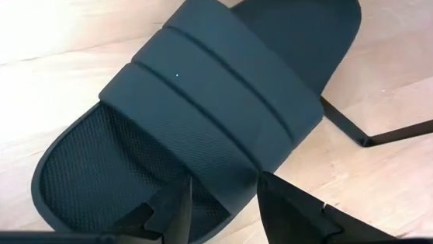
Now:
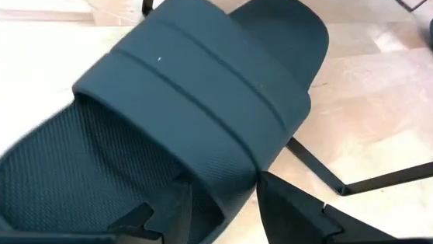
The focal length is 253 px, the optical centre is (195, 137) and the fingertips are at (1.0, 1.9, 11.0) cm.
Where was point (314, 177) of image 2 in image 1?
[333, 128]
